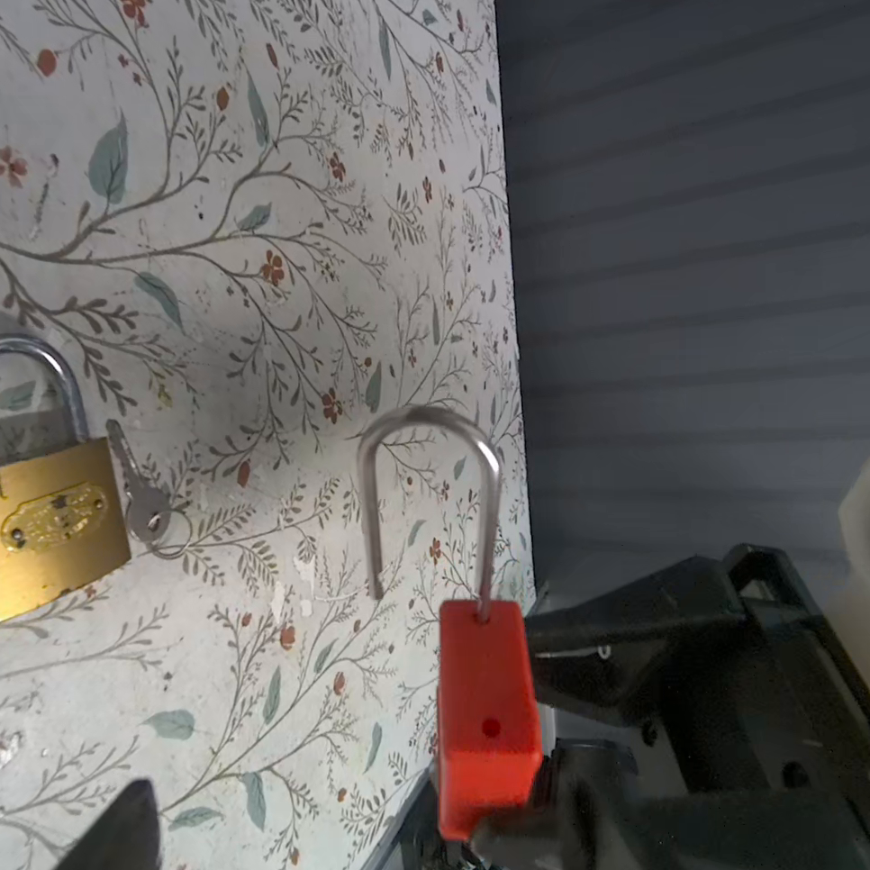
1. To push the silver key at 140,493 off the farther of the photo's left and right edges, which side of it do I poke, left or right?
left
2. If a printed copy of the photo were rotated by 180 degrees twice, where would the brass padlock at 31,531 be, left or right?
left
